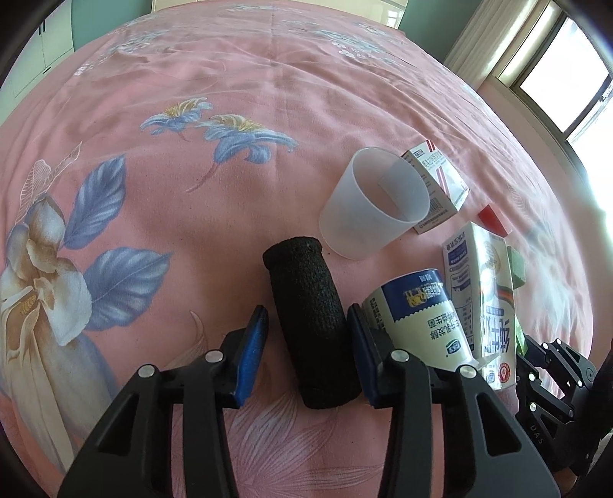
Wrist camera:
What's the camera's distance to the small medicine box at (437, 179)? 13.7 centimeters.
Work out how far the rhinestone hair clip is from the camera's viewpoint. This photo doesn't show any rhinestone hair clip.
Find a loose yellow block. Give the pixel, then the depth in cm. I'd need a view that shows the loose yellow block, and this one doesn't.
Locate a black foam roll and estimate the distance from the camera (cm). (310, 326), 10.0 centimeters
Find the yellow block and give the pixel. I can't tell, because I don't see any yellow block.
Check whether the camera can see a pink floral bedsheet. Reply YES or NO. YES.
